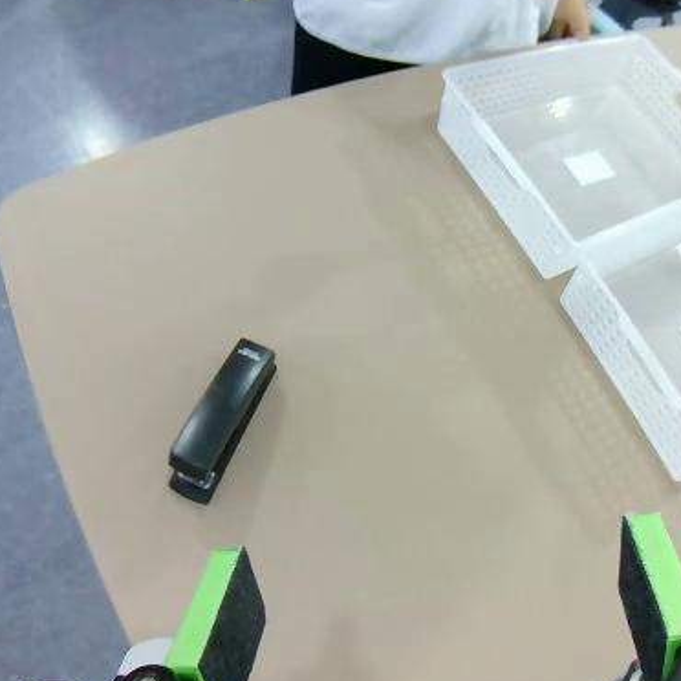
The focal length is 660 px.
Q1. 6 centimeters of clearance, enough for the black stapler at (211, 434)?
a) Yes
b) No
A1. a

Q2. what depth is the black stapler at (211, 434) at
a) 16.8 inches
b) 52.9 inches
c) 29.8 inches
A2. a

